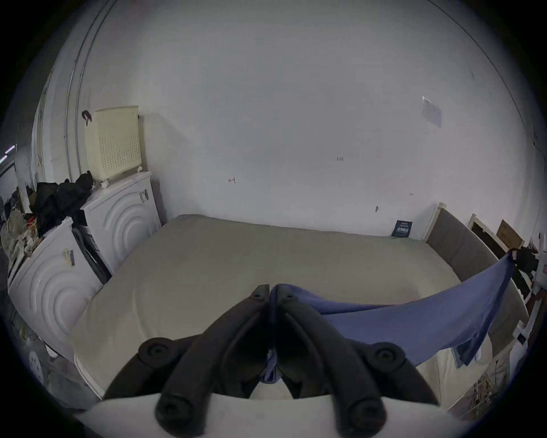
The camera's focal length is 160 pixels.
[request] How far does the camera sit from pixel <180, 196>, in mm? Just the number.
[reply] 1061
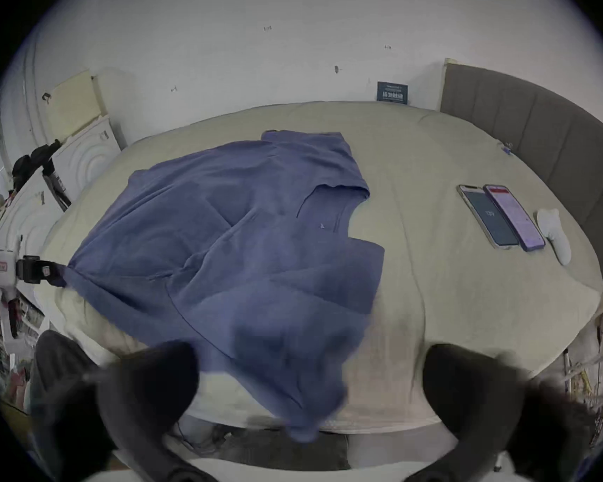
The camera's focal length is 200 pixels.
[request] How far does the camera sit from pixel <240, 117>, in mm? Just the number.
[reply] 903
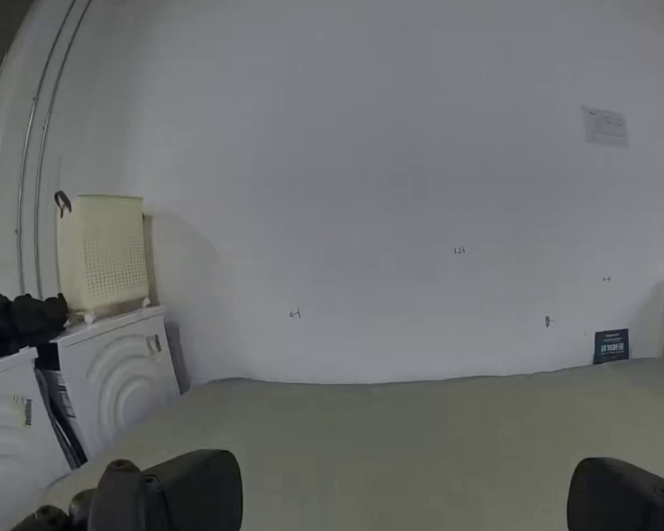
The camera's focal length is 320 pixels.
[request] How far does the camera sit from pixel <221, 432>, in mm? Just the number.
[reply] 818
